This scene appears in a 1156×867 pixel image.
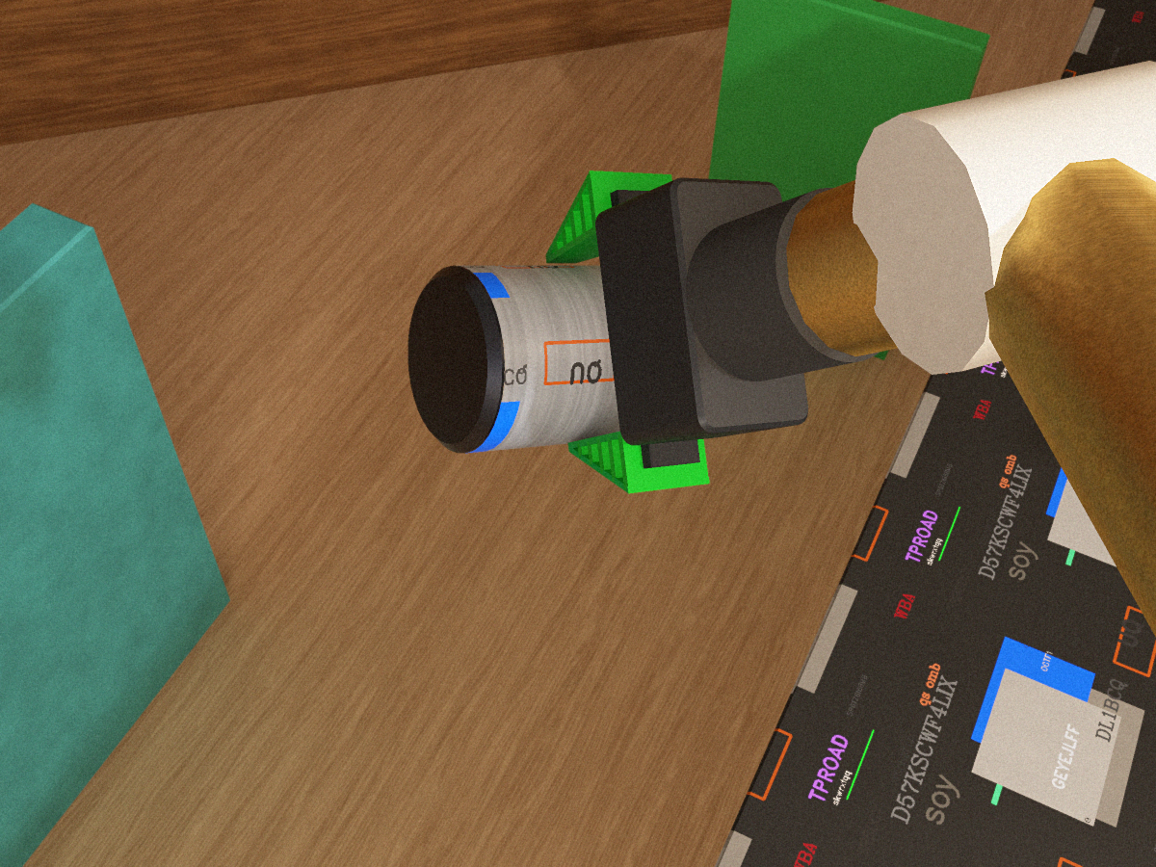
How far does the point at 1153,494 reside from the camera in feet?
0.74

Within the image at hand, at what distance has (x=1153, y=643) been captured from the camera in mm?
772

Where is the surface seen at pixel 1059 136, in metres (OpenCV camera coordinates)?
(0.116, -0.071, 0.309)

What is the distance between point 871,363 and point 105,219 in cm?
138.7

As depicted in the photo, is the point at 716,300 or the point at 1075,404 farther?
the point at 716,300

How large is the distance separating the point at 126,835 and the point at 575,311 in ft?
4.54

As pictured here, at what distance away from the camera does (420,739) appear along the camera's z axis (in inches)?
67.72

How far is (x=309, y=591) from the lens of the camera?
73.12 inches

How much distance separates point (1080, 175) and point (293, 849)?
1.52m

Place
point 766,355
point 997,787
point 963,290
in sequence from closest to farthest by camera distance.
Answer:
point 963,290 → point 766,355 → point 997,787

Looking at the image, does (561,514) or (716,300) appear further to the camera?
(561,514)

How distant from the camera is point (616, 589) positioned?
6.141 feet

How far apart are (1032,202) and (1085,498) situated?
0.08 meters

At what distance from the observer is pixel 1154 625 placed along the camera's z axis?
0.23m

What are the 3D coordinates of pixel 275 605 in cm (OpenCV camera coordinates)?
(-43.3, 24.7, 184.2)

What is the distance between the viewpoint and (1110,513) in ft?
0.79

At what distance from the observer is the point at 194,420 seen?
2.05 m

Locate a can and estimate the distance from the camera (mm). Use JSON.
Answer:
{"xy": [512, 356], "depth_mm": 480}
